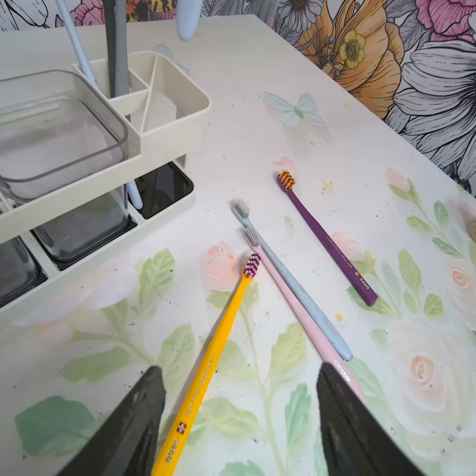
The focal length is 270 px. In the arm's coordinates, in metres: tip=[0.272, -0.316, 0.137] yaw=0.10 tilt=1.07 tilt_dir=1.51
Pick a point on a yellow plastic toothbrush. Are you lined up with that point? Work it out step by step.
Yellow plastic toothbrush: pixel (212, 358)
Where the gripper would land if lowered straight down: (198, 400)
Gap right in the image ≈ 0.009 m
Gap up in the image ≈ 0.027 m
Image right, in the arm's axes = (cos(yaw), sin(yaw)) = (cos(0.10), sin(0.10)) = (0.995, 0.100)
Image up, in the arm's axes = (-sin(yaw), cos(yaw)) = (-0.100, 0.995)
Move = gap right · image right + gap up · image up = 0.009 · (0.995, 0.100) + 0.027 · (-0.100, 0.995) = (0.006, 0.028) m
Goal = tip + move = (0.272, -0.316) + (0.006, 0.028) = (0.278, -0.288) m
Distance to move = √(0.006² + 0.028²) = 0.029 m
Lined up (within 0.02 m)? 0.029 ≥ 0.02, so no
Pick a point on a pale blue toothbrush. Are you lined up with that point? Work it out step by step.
Pale blue toothbrush: pixel (187, 20)
Where the gripper would land if lowered straight down: (198, 400)
Gap right in the image ≈ -0.042 m
Gap up in the image ≈ 0.187 m
Image right, in the arm's axes = (cos(yaw), sin(yaw)) = (cos(0.10), sin(0.10)) = (0.995, 0.100)
Image up, in the arm's axes = (-sin(yaw), cos(yaw)) = (-0.100, 0.995)
Move = gap right · image right + gap up · image up = -0.042 · (0.995, 0.100) + 0.187 · (-0.100, 0.995) = (-0.060, 0.182) m
Goal = tip + move = (0.272, -0.316) + (-0.060, 0.182) = (0.212, -0.134) m
Distance to move = √((-0.060)² + 0.182²) = 0.192 m
Lined up (within 0.02 m)? 0.192 ≥ 0.02, so no
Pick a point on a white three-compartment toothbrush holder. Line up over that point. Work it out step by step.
White three-compartment toothbrush holder: pixel (177, 88)
Where the gripper would land if lowered straight down: (198, 400)
Gap right in the image ≈ -0.046 m
Gap up in the image ≈ 0.208 m
Image right, in the arm's axes = (cos(yaw), sin(yaw)) = (cos(0.10), sin(0.10)) = (0.995, 0.100)
Image up, in the arm's axes = (-sin(yaw), cos(yaw)) = (-0.100, 0.995)
Move = gap right · image right + gap up · image up = -0.046 · (0.995, 0.100) + 0.208 · (-0.100, 0.995) = (-0.067, 0.202) m
Goal = tip + move = (0.272, -0.316) + (-0.067, 0.202) = (0.205, -0.114) m
Distance to move = √((-0.067)² + 0.202²) = 0.213 m
Lined up before the move (within 0.02 m)? 0.213 ≥ 0.02, so no
